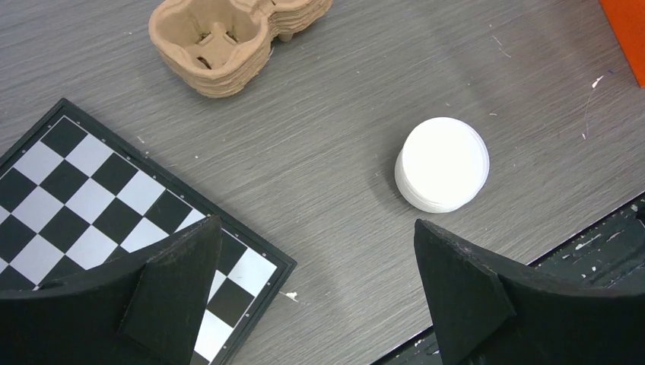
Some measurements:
Moving straight along its axis, the tool tip reaches the level of the white sip lid located at x=442, y=161 after 15 centimetres.
The lateral offset of the white sip lid located at x=442, y=161 from the gripper fingertips is 13 centimetres right.
